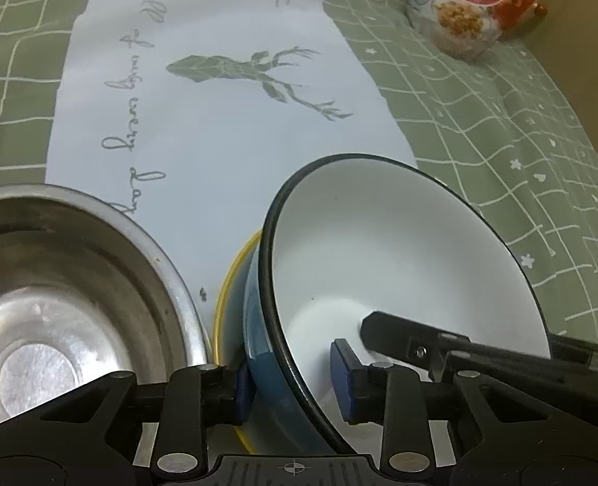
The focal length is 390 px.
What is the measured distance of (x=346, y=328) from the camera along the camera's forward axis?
0.573 ft

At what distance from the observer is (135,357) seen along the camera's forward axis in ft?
0.59

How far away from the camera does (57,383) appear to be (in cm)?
16.6

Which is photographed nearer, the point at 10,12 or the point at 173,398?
the point at 173,398

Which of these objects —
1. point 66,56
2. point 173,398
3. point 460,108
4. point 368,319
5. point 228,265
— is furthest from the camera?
point 460,108

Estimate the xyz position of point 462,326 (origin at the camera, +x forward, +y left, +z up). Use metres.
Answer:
(0.180, -0.081, -0.041)

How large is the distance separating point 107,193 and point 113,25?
0.618ft

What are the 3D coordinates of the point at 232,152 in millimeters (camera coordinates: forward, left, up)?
(277, 48, 65)

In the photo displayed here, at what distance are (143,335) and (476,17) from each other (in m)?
0.60

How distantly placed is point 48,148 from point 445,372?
27.3 centimetres

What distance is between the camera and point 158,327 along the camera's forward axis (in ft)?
0.56

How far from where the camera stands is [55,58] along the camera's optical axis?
262mm

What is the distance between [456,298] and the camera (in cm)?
18.3

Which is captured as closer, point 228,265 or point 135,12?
point 228,265

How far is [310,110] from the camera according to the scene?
328 mm

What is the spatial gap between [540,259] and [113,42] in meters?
0.43

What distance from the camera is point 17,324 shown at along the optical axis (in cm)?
17.2

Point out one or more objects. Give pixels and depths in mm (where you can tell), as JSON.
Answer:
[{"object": "yellow-rimmed dish", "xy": [229, 296]}, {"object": "green checked cloth", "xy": [529, 143], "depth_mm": 431}, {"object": "steel bowl", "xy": [18, 306], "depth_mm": 176}, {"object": "red cereal bag", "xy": [476, 6], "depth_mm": 472}, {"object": "white deer-print runner", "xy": [208, 106], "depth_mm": 293}, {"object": "blue bowl", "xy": [397, 254], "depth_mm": 186}]
